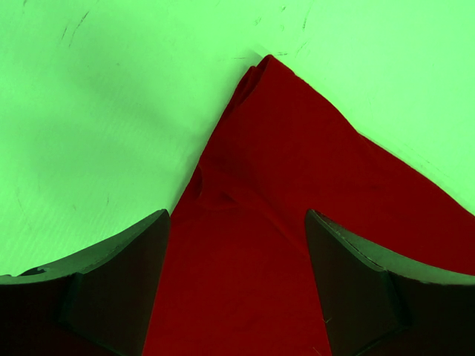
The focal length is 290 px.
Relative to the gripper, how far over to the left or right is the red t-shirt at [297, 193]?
4.8 cm to the right or so.
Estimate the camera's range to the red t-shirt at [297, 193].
Approximately 23.2 cm.
